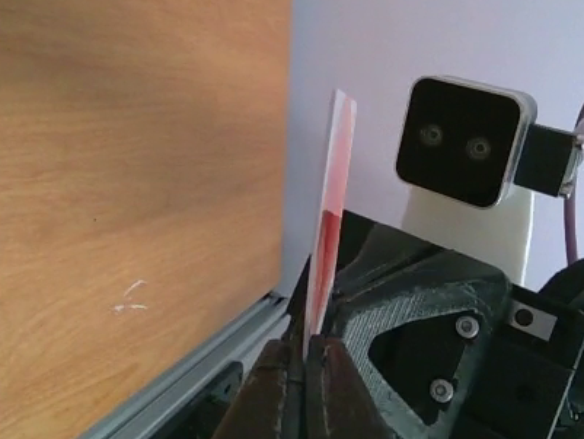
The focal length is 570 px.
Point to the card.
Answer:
[332, 207]

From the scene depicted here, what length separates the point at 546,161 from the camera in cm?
19.4

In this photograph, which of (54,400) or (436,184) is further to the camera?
(54,400)

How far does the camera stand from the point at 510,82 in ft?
2.35

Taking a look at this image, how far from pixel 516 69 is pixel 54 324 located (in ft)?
2.03

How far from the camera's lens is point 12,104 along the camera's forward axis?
301 mm

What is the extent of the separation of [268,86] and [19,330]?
43.7 cm

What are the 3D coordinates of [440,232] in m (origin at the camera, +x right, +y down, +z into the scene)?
(0.057, 0.005, 0.219)

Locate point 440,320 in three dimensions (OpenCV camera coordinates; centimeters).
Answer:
(4.7, 3.1, 18.2)

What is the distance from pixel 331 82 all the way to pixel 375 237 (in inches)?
24.34

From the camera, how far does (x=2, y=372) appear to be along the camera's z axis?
318mm

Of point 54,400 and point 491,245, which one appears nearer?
point 491,245

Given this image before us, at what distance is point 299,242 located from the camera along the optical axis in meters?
0.82

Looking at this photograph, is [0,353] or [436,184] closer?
[436,184]

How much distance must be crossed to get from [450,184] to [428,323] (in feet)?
0.17

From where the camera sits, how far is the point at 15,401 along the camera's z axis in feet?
1.09

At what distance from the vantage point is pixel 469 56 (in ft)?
2.38

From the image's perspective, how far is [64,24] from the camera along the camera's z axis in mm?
331
